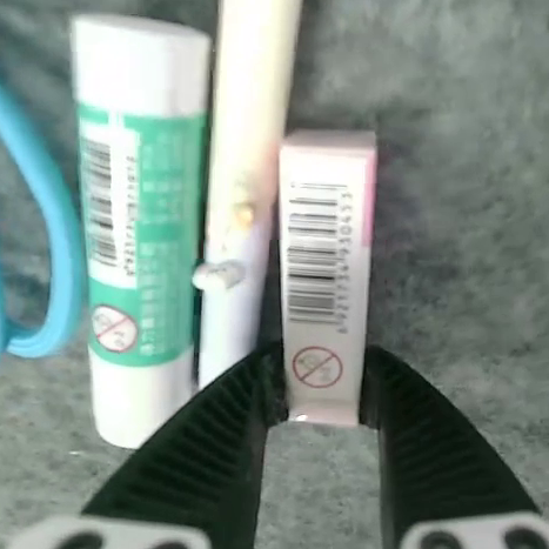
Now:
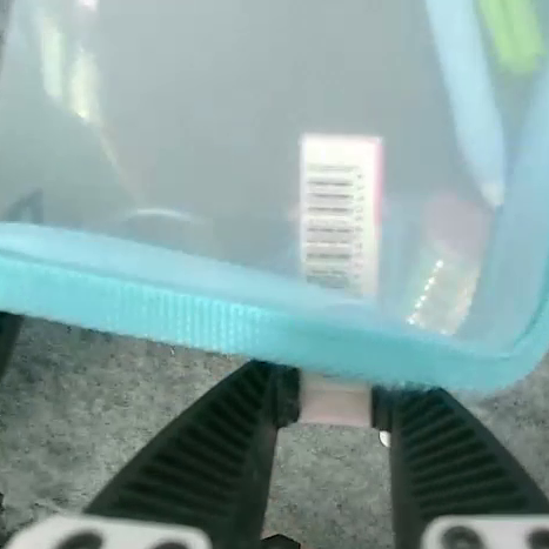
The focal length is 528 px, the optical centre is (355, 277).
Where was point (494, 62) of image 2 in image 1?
out of view
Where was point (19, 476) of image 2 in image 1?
out of view
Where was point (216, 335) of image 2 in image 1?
moved
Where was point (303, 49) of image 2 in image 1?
out of view
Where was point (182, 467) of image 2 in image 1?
on the gripper
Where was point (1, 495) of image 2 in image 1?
out of view
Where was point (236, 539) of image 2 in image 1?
on the gripper
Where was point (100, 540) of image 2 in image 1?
on the gripper
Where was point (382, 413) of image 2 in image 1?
on the gripper
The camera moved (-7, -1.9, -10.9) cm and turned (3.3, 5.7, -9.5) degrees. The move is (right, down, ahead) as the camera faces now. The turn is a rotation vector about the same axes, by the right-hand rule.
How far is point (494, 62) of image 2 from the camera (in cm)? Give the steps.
Same point in image 1: out of view, so can't triangulate
Depth ≈ 16.3 cm
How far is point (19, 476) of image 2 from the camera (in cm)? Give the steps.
Same point in image 1: out of view, so can't triangulate
Depth ≈ 25.5 cm
